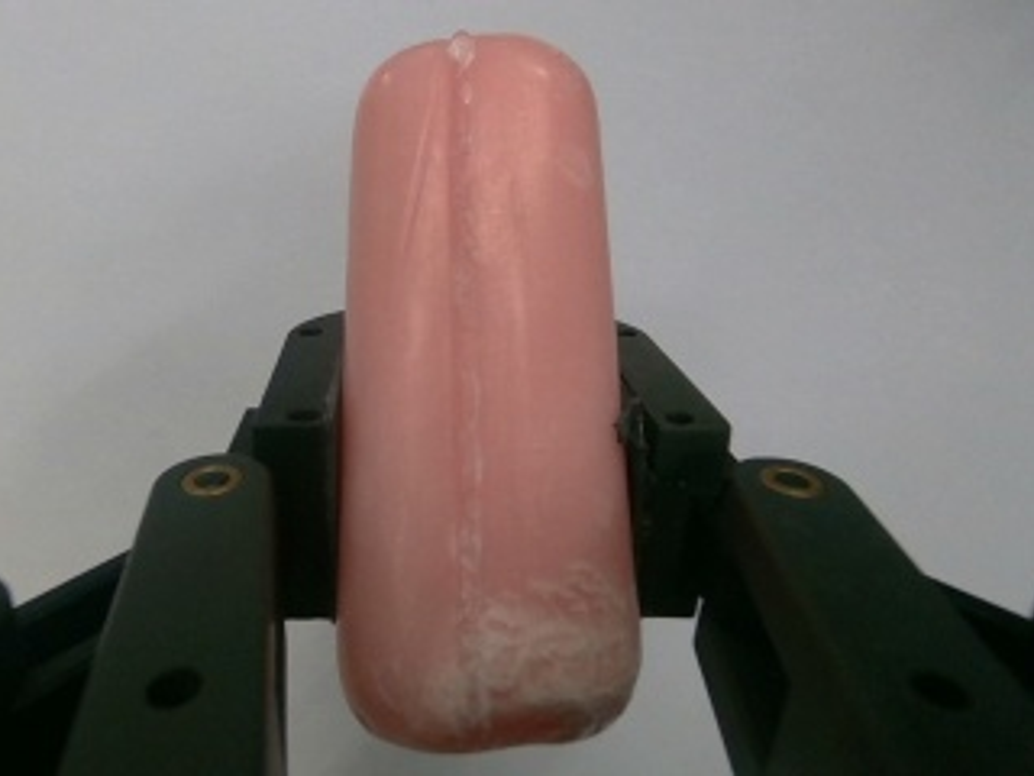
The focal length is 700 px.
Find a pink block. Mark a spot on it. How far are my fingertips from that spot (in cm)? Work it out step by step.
Where the fingertips would meet: at (448, 358), depth ≈ 10.8 cm
Pink block: at (486, 606), depth ≈ 7.3 cm
Forward = object depth − fingertip depth = 7.3 − 10.8 = -3.5 cm
Right of the fingertips ≈ 0.2 cm
Down from the fingertips ≈ 2.7 cm
Total distance = √(forward² + right² + down²) = √((-3.5)² + 0.2² + 2.7²) = 4.4 cm
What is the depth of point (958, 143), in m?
0.226
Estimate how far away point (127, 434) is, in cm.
18.3
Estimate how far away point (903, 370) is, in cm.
19.7
